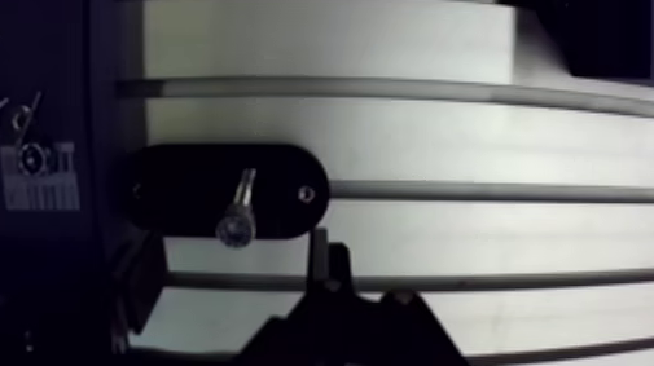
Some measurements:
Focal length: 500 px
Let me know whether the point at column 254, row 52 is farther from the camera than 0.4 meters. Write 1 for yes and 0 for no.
0

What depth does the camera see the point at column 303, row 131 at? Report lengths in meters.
0.238 meters

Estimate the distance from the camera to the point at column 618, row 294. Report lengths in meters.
0.258 meters

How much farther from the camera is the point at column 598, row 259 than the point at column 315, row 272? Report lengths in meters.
0.112 meters

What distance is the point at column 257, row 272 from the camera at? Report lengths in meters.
0.252 meters

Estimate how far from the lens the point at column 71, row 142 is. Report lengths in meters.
0.230 meters

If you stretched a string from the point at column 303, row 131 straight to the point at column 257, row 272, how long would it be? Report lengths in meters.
0.076 meters

